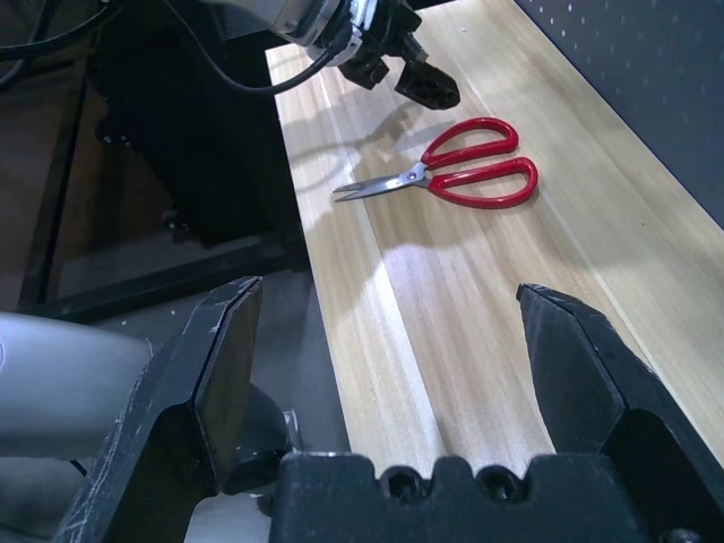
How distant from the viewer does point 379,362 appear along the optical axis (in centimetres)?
29.6

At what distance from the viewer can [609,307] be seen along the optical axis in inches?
11.68

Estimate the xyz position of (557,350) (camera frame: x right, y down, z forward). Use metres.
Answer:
(0.048, 0.018, 0.106)

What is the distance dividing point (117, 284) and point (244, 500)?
0.574m

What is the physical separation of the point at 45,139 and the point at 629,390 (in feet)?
6.404

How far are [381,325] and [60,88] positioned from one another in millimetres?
2040

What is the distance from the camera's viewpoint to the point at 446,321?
30.6 cm

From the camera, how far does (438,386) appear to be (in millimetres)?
282

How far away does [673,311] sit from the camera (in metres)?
0.289

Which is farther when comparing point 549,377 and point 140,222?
point 140,222

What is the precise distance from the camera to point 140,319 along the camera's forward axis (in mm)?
1086

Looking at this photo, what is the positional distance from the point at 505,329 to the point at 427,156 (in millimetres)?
169

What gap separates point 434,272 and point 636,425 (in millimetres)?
251

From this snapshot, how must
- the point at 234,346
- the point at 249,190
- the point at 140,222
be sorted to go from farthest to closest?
the point at 140,222
the point at 249,190
the point at 234,346

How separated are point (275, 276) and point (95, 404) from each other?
785 millimetres

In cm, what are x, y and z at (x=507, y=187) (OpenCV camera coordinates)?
(12.5, -7.0, 36.7)

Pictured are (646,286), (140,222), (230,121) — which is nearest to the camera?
(646,286)

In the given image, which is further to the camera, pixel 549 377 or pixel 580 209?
pixel 580 209

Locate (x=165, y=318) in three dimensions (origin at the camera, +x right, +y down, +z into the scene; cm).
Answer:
(-45.8, 11.2, 108.1)

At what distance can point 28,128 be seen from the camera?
1633mm

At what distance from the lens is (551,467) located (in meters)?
0.062

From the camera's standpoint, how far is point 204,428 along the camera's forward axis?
0.265 feet

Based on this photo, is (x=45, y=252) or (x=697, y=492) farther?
(x=45, y=252)
